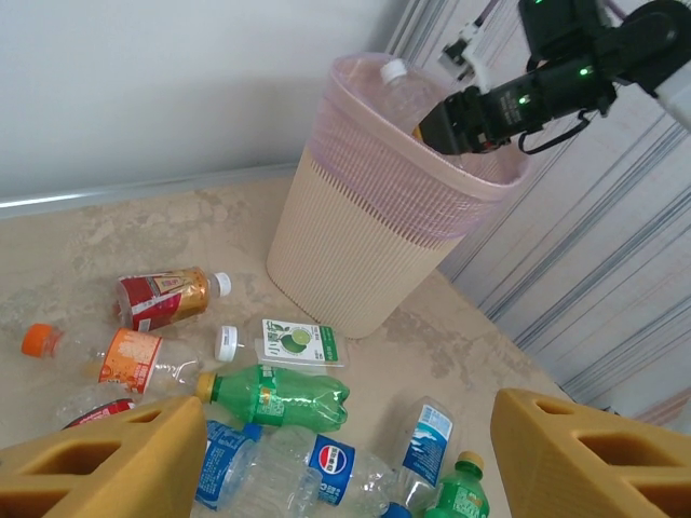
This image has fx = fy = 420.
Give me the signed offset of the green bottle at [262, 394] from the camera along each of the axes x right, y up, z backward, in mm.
(-80, -141, -428)

